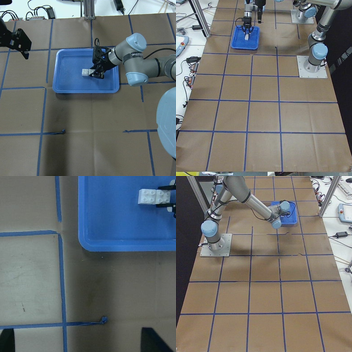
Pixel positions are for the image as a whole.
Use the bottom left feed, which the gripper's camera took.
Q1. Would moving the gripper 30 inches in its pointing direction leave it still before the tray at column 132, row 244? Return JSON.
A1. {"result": false}

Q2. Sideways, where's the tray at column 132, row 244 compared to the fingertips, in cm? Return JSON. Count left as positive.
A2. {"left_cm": -15.0}

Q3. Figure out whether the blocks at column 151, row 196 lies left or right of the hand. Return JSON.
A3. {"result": "right"}

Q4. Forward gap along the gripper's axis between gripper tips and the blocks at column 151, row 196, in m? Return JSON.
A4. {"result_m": 0.338}

